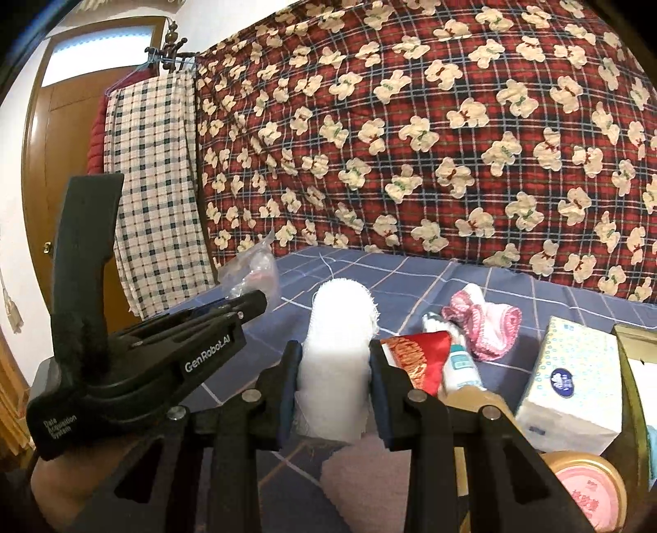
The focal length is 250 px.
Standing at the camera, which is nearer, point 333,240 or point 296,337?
point 296,337

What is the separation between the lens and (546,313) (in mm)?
269

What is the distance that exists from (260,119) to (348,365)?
704mm

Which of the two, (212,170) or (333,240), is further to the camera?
(212,170)

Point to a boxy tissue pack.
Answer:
(571,381)

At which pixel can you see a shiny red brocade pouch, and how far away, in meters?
(415, 353), 0.173 meters

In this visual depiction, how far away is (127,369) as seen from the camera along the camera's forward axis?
0.065 meters

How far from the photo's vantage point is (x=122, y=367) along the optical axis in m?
0.065

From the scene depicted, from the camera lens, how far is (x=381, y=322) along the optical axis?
308mm

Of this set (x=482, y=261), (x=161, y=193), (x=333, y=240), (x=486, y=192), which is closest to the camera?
(x=486, y=192)

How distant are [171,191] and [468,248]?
3.101ft

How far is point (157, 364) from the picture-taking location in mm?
71

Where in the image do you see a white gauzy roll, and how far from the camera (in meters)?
(339, 328), 0.109 meters

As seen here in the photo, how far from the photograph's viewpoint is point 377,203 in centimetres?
49.6

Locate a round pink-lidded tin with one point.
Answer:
[587,488]

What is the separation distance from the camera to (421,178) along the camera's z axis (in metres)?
0.424

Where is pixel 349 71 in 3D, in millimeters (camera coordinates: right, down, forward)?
(39, -455, 401)

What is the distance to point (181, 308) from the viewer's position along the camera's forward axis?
0.385 metres

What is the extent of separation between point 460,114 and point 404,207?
0.719ft

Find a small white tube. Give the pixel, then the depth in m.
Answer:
(462, 365), 0.167 m

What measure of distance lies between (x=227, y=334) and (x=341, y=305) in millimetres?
56

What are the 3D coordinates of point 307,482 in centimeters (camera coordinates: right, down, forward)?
(-1.6, 13.6, 13.1)
